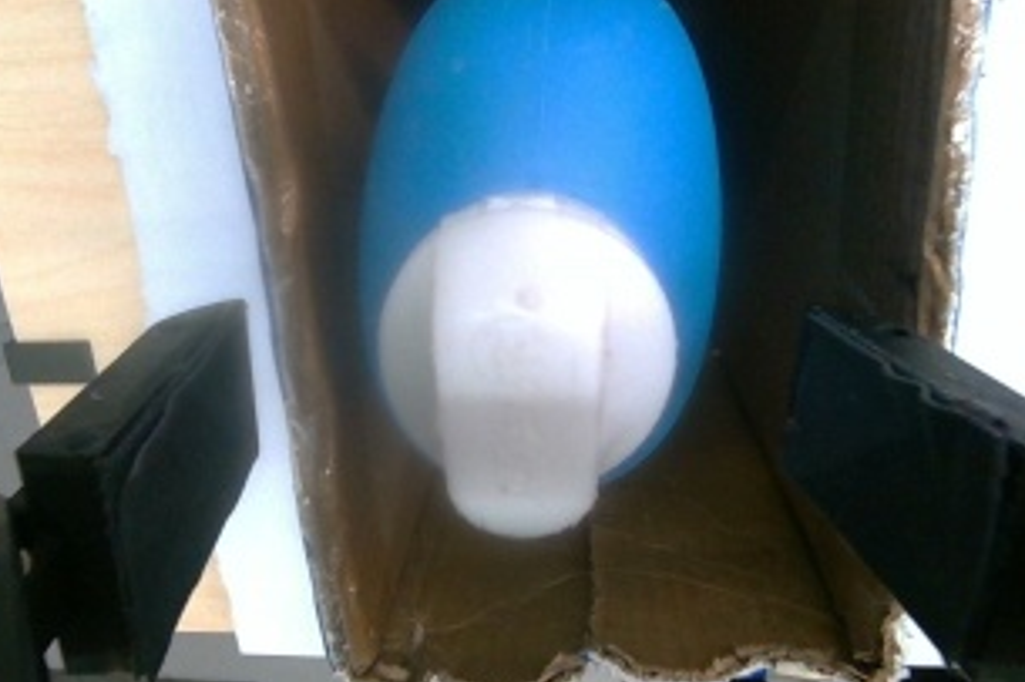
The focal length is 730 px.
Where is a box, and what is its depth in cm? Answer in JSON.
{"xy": [707, 586], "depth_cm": 13.9}
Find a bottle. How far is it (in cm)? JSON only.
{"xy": [539, 260], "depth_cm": 7.3}
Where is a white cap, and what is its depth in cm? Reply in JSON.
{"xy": [529, 344], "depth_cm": 7.1}
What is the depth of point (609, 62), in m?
0.093
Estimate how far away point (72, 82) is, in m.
0.289
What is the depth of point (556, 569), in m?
0.152
